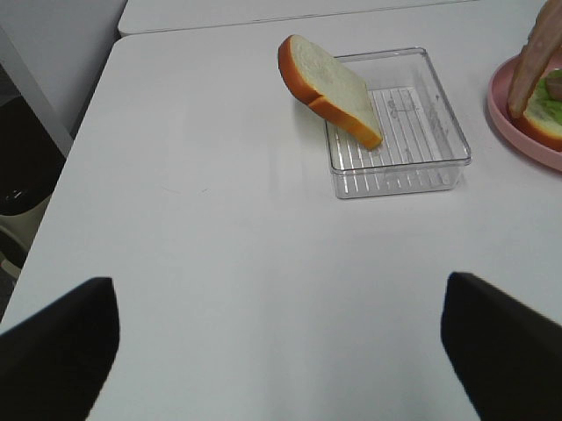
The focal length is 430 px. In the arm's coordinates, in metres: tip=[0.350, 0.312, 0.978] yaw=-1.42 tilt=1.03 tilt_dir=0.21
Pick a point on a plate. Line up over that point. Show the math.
Plate: at (549, 157)
Where the gripper would land: below the picture
Gap right in the picture: about 0.249 m
Gap up in the picture: about 0.238 m
Picture right, in the arm's axes = (cos(yaw), sin(yaw)) = (cos(-1.42), sin(-1.42)) = (0.150, -0.989)
Picture up, in the arm's axes = (-sin(yaw), cos(yaw)) = (0.989, 0.150)
Move = gap right * picture right + gap up * picture up = 0.249 * (0.150, -0.989) + 0.238 * (0.989, 0.150) = (0.273, -0.211) m
New position = tip + move = (0.350, 0.312) + (0.273, -0.211) = (0.623, 0.101) m
Length of the move = sqrt(0.273^2 + (-0.211)^2) = 0.345 m
Already lined up (within 0.02 m)? 0.345 >= 0.02, so no
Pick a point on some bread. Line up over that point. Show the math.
Bread: at (319, 81)
Where the gripper would land: below the picture
Gap right in the picture: about 0.029 m
Gap up in the picture: about 0.310 m
Picture right, in the arm's axes = (cos(yaw), sin(yaw)) = (cos(-1.42), sin(-1.42)) = (0.150, -0.989)
Picture up, in the arm's axes = (-sin(yaw), cos(yaw)) = (0.989, 0.150)
Move = gap right * picture right + gap up * picture up = 0.029 * (0.150, -0.989) + 0.310 * (0.989, 0.150) = (0.311, 0.018) m
New position = tip + move = (0.350, 0.312) + (0.311, 0.018) = (0.661, 0.330) m
Length of the move = sqrt(0.311^2 + 0.018^2) = 0.312 m
Already lined up (within 0.02 m)? 0.312 >= 0.02, so no
